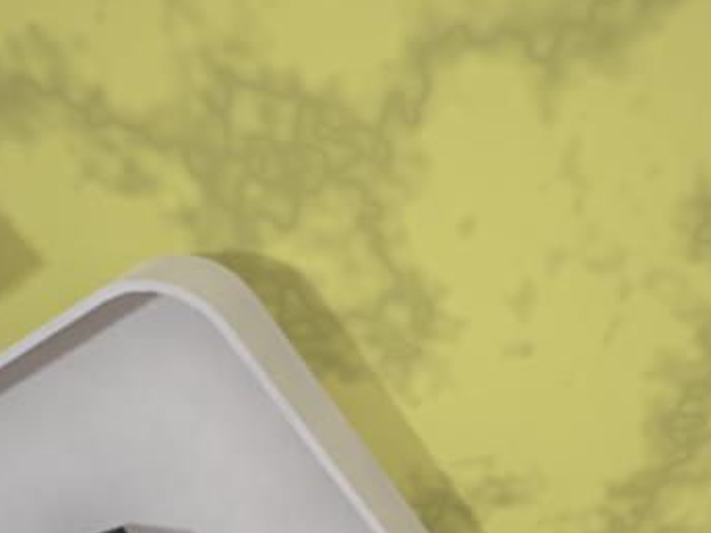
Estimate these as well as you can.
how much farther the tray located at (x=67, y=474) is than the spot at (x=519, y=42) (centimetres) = 4.3
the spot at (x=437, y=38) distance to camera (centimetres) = 14.6
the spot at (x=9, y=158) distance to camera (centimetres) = 16.7
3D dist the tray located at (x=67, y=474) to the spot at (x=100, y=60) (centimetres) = 10.5
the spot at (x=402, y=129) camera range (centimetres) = 15.2
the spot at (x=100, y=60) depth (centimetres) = 15.8
